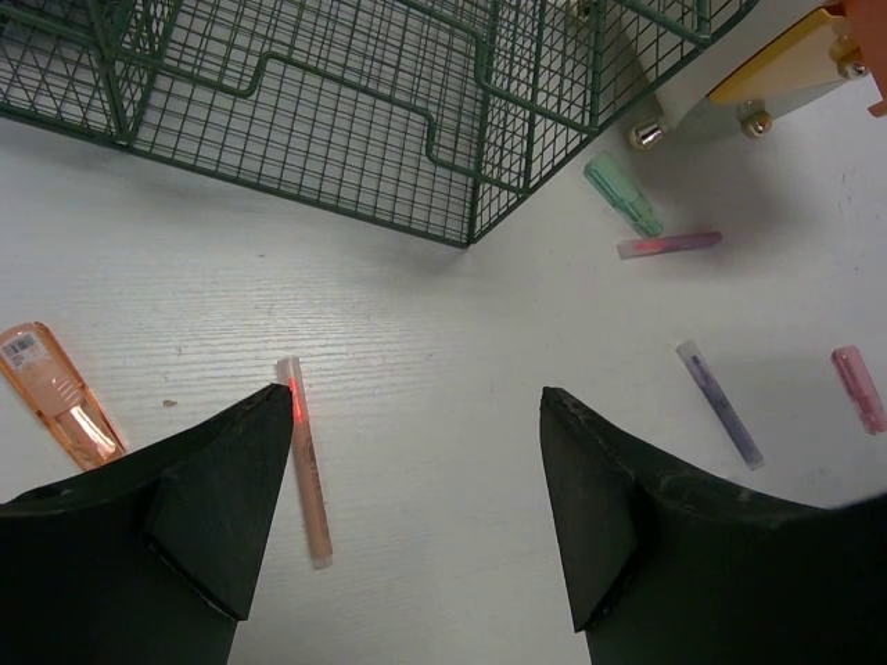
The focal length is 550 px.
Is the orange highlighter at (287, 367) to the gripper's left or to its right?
My answer: left.
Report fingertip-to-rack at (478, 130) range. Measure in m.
It measures 0.322 m.
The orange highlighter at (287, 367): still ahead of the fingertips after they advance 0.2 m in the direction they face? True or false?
False.
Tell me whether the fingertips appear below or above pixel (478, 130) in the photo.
The fingertips appear below pixel (478, 130) in the photo.
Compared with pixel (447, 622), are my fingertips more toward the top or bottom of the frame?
The fingertips are nearer the top of the frame than pixel (447, 622).
